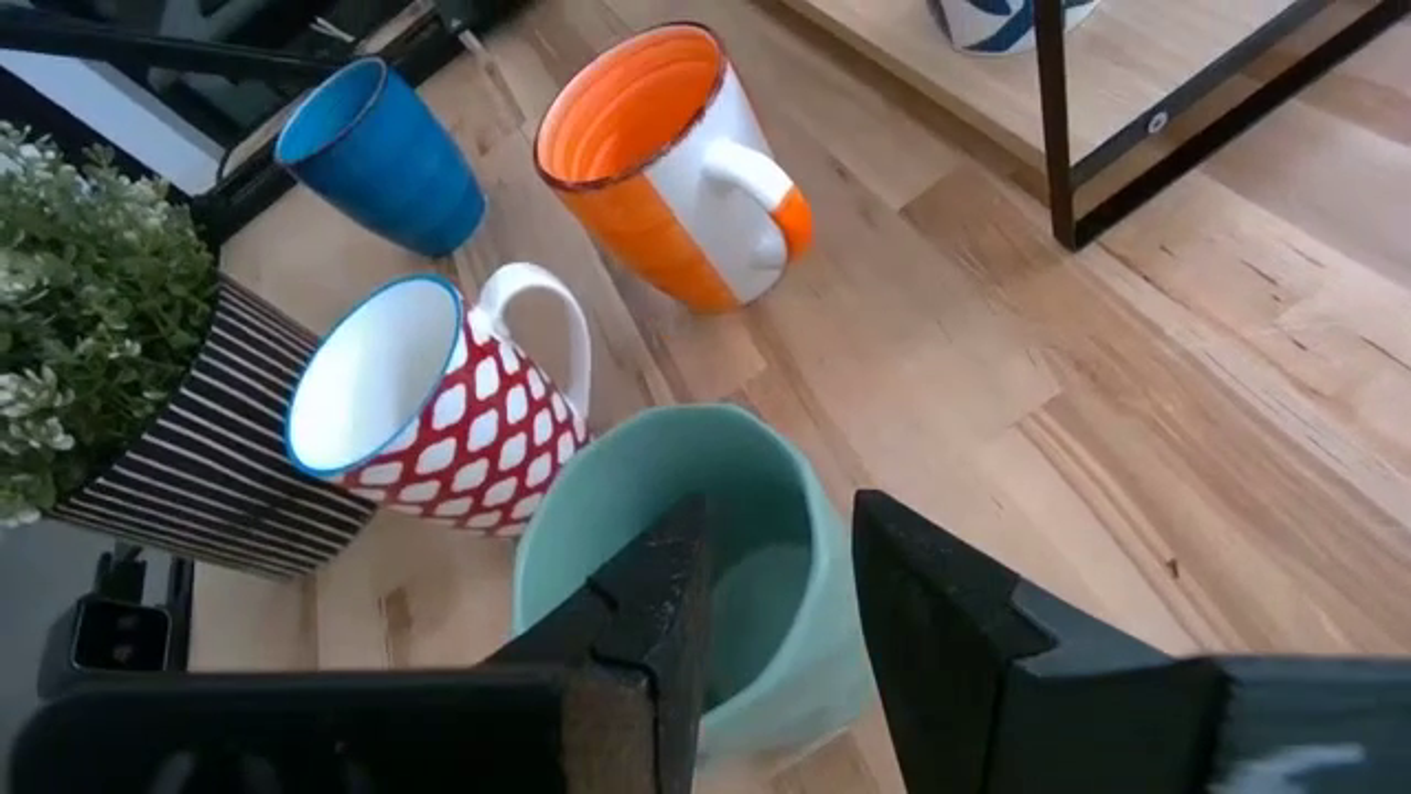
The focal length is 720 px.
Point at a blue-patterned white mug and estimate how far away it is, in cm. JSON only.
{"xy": [977, 36], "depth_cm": 27.7}
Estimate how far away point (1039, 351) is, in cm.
26.5
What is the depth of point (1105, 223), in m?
0.277
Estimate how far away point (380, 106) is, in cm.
40.5
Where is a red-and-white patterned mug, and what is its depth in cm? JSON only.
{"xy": [433, 422], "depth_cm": 23.9}
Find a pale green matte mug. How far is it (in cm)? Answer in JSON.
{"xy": [785, 664], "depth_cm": 15.3}
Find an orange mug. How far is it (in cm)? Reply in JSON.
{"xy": [653, 162], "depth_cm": 25.0}
